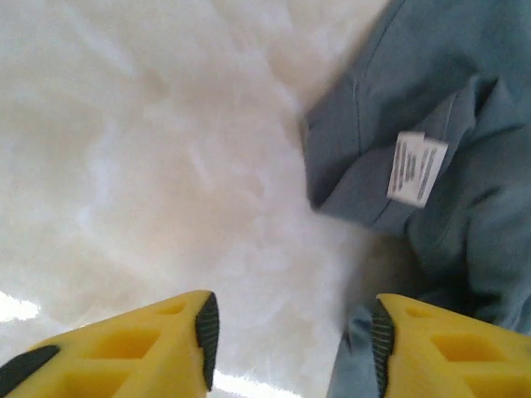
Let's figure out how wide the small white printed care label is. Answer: 1.8 cm
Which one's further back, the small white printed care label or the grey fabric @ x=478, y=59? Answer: The grey fabric
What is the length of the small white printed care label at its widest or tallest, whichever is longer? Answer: 2.8 cm
